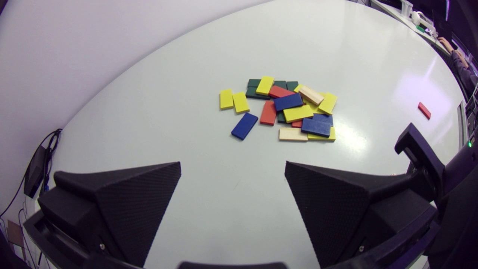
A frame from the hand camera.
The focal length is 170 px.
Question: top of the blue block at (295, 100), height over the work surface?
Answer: 18 mm

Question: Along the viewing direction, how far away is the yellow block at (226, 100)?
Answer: 286 mm

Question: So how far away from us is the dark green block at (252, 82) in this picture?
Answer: 298 mm

